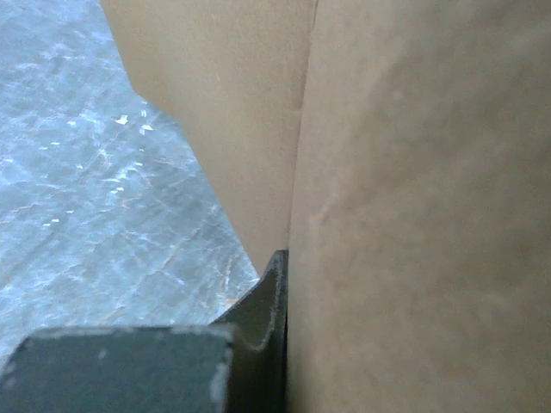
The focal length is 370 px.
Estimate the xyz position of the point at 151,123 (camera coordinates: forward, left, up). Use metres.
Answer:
(0.396, 0.129, 0.087)

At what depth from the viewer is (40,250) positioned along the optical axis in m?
0.333

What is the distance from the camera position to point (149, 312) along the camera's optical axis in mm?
336

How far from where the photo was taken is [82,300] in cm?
32.7

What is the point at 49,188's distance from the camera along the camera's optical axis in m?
0.352

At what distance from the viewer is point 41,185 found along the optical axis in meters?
0.351

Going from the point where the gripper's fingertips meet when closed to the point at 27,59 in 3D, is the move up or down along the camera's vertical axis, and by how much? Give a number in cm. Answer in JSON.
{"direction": "up", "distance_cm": 16.8}

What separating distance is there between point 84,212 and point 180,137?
119 mm

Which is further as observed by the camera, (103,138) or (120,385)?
(103,138)

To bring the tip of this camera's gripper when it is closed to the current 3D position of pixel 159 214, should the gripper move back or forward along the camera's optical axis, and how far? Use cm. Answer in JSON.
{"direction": "forward", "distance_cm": 21.8}

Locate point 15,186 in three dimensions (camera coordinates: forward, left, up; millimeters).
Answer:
(346, 234, 18)

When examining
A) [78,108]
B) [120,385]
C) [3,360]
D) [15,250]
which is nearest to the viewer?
[120,385]

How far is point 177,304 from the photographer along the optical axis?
0.344 metres

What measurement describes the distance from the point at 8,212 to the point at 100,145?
0.322 ft

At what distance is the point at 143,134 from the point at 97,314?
179 millimetres

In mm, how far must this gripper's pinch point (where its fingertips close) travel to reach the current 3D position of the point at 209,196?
249

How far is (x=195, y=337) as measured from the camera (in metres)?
0.033

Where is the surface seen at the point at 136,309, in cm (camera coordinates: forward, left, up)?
(33.5, 12.3, -9.1)

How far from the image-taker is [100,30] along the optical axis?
419mm

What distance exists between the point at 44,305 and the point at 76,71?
0.236 metres

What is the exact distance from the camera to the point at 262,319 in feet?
0.254

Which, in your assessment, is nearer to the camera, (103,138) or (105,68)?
(103,138)

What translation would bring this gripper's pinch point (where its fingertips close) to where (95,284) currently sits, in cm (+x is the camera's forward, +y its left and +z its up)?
(18.5, 16.4, -4.9)

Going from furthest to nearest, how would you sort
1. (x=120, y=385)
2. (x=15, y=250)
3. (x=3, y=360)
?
(x=15, y=250)
(x=3, y=360)
(x=120, y=385)

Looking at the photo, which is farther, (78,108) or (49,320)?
(78,108)

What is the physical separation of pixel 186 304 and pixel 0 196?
19.0 cm

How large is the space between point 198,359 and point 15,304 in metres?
0.358
